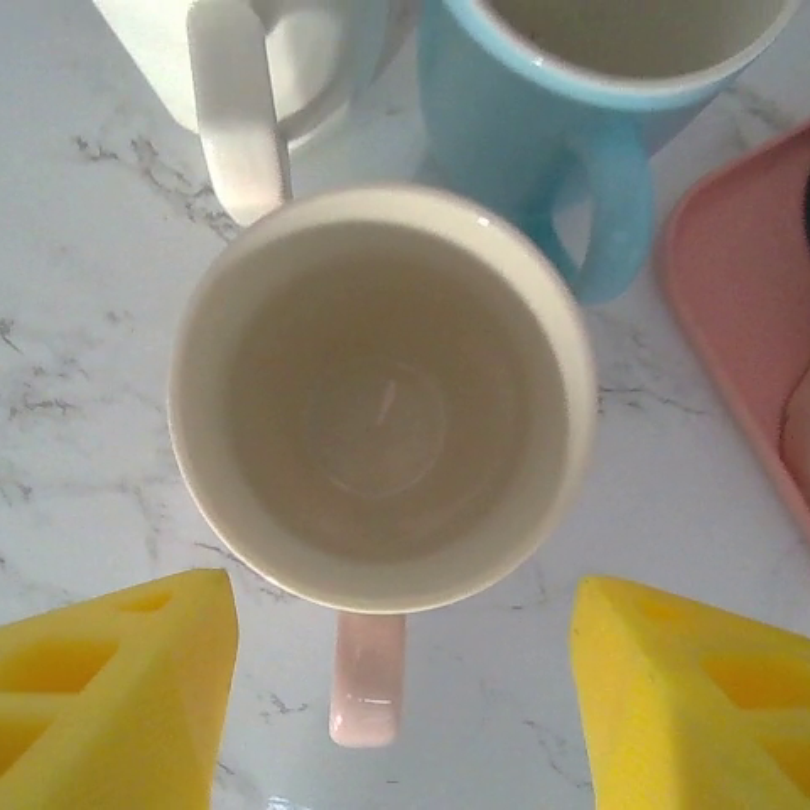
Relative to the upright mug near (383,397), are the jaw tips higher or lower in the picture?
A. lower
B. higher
A
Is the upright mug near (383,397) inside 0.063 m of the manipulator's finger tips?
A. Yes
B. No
B
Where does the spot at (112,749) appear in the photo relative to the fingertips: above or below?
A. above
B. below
B
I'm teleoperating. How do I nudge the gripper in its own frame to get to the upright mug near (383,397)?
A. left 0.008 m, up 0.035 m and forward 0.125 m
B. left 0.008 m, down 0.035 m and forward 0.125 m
B
